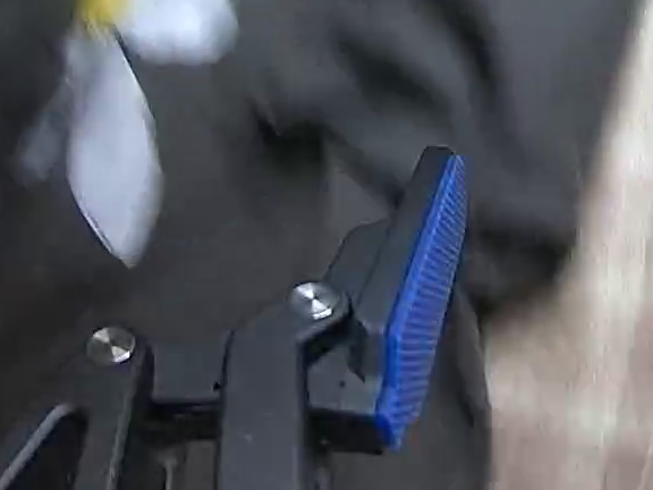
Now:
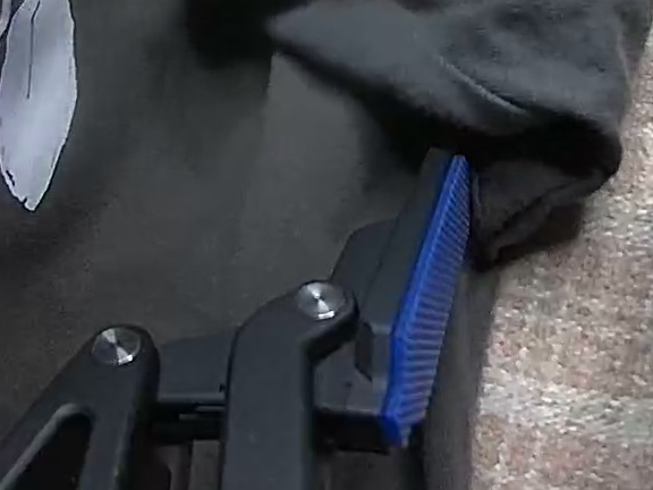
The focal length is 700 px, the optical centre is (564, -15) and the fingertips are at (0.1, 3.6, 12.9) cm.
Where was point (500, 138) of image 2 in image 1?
[485, 230]
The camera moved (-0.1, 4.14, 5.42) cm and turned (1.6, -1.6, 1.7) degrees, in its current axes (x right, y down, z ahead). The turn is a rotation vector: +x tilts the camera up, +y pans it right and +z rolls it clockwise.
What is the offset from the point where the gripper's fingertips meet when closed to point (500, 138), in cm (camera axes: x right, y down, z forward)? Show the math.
Same point in image 1: (485, 230)
Lens distortion: too large to triangulate
Estimated depth ≈ 12.2 cm
Right of the camera = (x - centre x) × depth / focal length = (500 - 564) × 12.2 / 700 = -1.1 cm
Down from the camera = (y - centre y) × depth / focal length = (138 - (-15)) × 12.2 / 700 = 2.7 cm
Offset = (right, down, depth) - fingertips = (-1.1, 2.7, 12.2) - (0.1, 3.6, 12.9) = (-1.2, -0.9, -0.7) cm
Between the fingers? maybe
